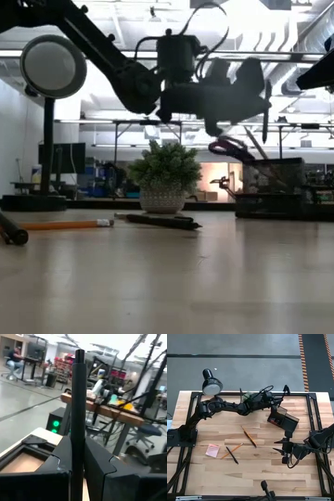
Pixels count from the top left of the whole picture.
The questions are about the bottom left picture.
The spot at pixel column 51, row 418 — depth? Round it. 1.8 meters
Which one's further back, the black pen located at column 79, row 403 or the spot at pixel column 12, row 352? the spot at pixel column 12, row 352
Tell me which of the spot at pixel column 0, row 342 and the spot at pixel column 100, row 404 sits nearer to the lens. the spot at pixel column 100, row 404
